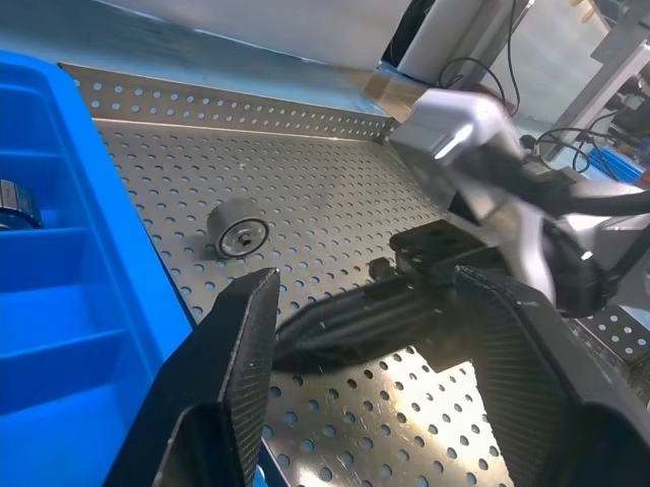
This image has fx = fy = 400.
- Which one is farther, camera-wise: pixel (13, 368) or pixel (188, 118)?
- Pixel (188, 118)
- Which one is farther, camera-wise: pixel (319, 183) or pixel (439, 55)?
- Pixel (439, 55)
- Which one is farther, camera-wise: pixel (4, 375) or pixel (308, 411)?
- Pixel (308, 411)
